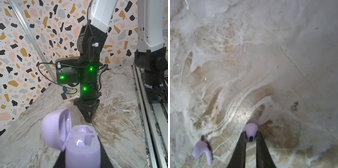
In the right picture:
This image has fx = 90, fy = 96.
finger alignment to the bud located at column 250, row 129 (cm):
right by 0.0 and up by 0.6
